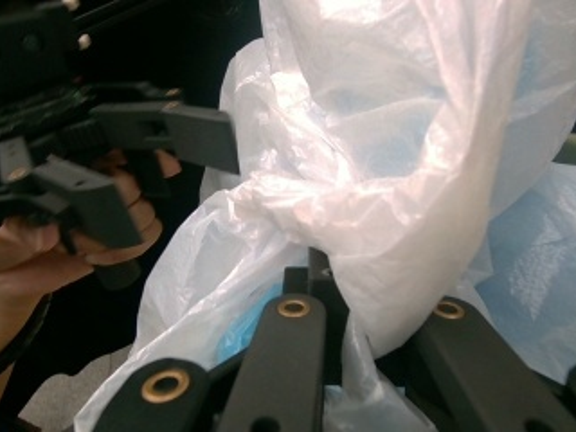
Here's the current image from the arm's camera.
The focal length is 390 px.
What is the depth value of pixel (31, 114) (cm)?
Answer:
17.7
So how far is pixel (310, 323) from pixel (47, 148) (cm)?
Answer:
15.7
Which is further into the scene, pixel (155, 60) or pixel (310, 323)?
Answer:
pixel (155, 60)
